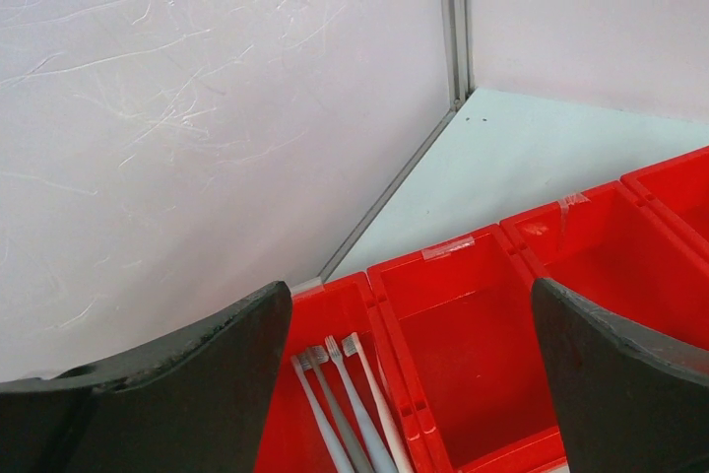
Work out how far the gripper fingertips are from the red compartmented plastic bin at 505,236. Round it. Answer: approx. 22 cm
